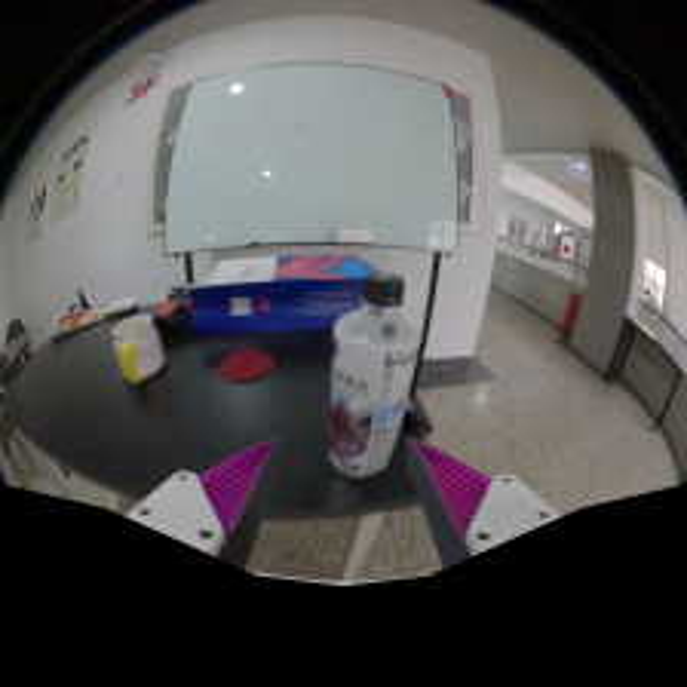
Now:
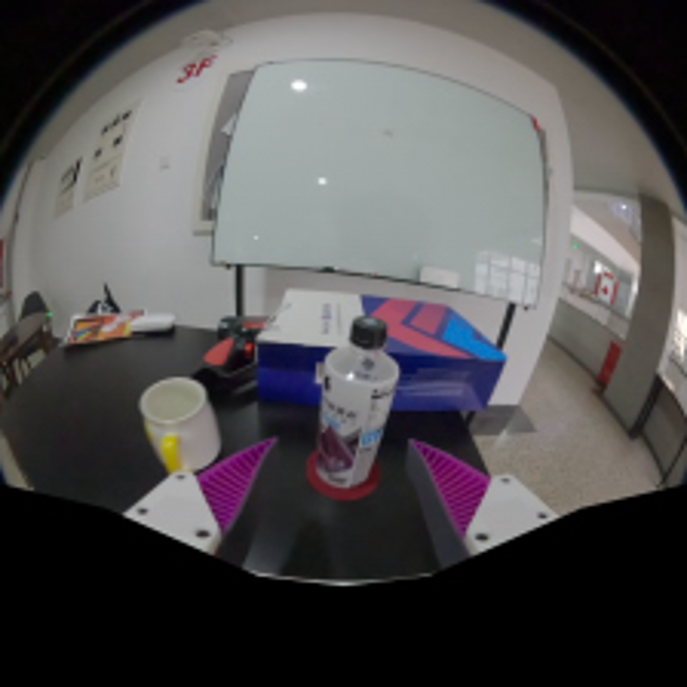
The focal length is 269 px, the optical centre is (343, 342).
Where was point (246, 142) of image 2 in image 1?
[184, 151]
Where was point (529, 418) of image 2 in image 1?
[487, 369]
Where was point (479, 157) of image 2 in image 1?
[386, 129]
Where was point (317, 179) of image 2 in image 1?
[242, 172]
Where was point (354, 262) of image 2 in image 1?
[279, 235]
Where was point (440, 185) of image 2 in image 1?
[348, 159]
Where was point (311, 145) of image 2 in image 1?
[236, 145]
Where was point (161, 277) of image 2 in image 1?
[124, 281]
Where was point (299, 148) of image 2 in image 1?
[226, 149]
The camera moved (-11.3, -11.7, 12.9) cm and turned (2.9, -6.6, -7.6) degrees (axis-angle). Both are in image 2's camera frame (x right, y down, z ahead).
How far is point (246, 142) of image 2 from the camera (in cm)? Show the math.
Match in image 1: (184, 151)
Lens distortion: too large to triangulate
Depth ≈ 68.2 cm
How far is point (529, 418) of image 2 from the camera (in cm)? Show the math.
Match in image 1: (487, 369)
Lens distortion: too large to triangulate
Depth ≈ 168.6 cm
